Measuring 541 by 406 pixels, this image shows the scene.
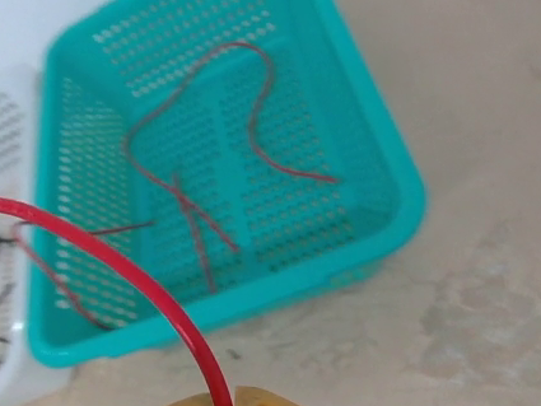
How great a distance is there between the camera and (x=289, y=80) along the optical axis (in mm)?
490

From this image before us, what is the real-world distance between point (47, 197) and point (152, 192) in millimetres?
116

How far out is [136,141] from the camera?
0.52 metres

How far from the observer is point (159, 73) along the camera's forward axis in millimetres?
535

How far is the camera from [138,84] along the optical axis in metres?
0.54

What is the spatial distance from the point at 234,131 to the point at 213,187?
0.203 ft

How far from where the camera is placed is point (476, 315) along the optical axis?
1.083ft

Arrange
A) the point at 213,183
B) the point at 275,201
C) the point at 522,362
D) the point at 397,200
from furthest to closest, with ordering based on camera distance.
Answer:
1. the point at 213,183
2. the point at 275,201
3. the point at 522,362
4. the point at 397,200

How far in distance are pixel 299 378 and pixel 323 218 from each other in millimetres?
125

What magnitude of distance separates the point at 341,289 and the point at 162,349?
151mm

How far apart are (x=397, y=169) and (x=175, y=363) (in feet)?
0.75

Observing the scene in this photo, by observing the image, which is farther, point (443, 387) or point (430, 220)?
point (430, 220)

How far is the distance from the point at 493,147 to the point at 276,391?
239 mm

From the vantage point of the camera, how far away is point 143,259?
43.8 cm

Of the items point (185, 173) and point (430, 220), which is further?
point (185, 173)

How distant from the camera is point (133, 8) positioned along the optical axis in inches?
18.97

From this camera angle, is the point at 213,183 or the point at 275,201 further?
the point at 213,183

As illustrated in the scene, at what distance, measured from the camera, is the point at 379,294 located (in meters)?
0.36

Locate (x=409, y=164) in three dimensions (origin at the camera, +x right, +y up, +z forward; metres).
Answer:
(0.074, 0.020, 0.279)

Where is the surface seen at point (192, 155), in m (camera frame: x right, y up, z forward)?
(-0.076, 0.045, 0.486)

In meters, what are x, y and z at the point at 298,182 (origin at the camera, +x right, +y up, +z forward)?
(0.023, 0.017, 0.426)

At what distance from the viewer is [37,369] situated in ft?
1.13

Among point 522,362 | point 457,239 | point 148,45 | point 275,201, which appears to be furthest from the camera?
point 148,45
